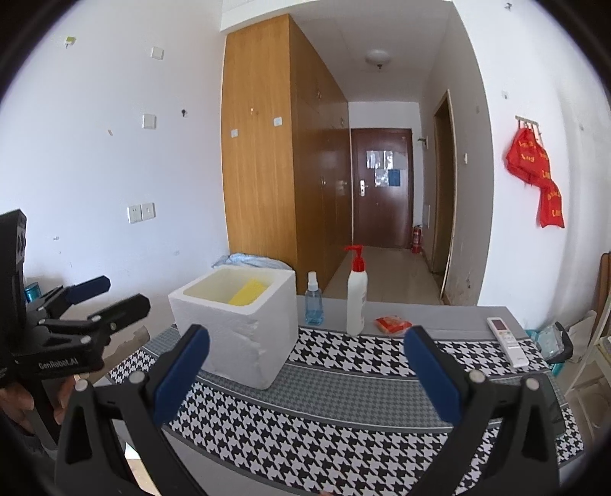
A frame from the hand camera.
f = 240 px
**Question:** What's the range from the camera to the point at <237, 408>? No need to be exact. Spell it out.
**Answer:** thirty centimetres

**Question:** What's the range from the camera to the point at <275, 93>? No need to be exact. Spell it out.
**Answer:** one hundred twenty-nine centimetres

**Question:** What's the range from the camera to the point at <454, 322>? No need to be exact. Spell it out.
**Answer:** forty-eight centimetres

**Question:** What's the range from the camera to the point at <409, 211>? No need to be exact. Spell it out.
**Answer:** three hundred forty-nine centimetres

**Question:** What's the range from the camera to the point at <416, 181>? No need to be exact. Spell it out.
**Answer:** three hundred thirty centimetres

